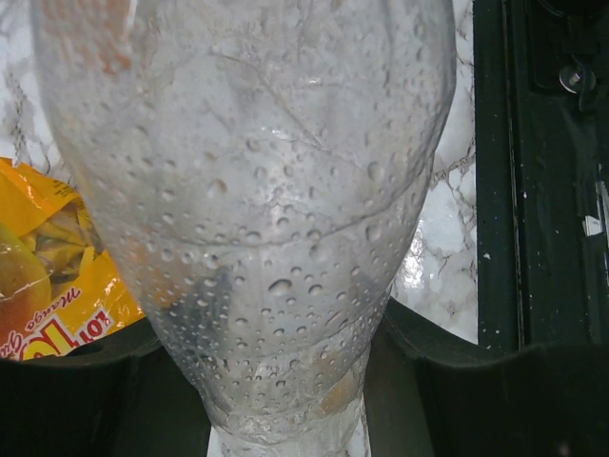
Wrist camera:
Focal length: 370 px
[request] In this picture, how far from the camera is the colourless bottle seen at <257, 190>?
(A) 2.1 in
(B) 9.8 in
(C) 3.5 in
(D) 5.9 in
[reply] (A)
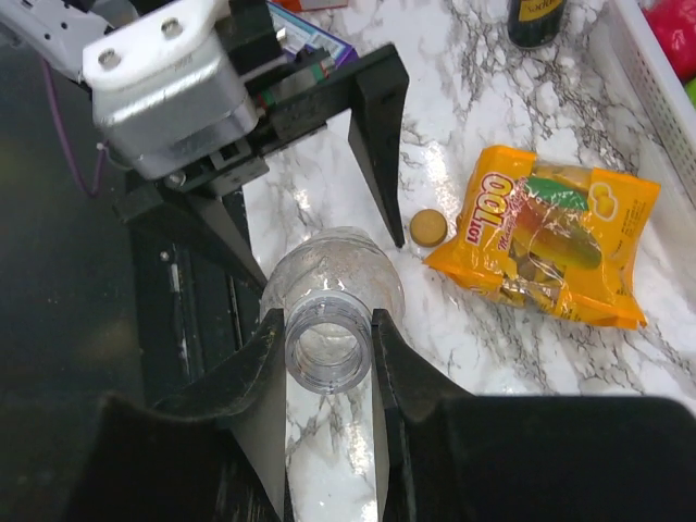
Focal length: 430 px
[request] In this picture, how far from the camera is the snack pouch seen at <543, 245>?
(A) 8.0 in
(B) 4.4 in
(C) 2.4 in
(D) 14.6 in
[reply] (D)
